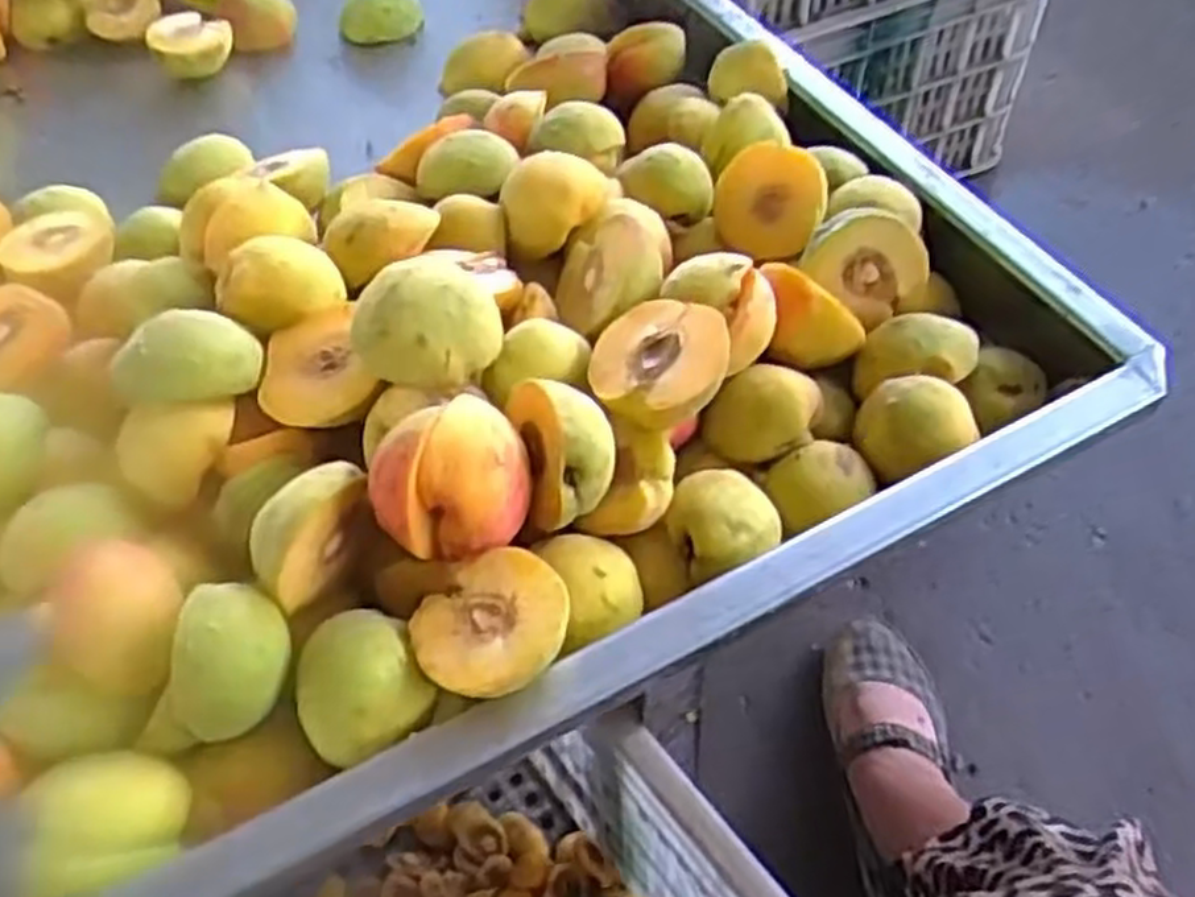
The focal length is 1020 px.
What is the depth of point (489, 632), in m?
0.370
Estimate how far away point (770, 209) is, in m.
0.548
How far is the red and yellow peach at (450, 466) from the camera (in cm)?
40.5
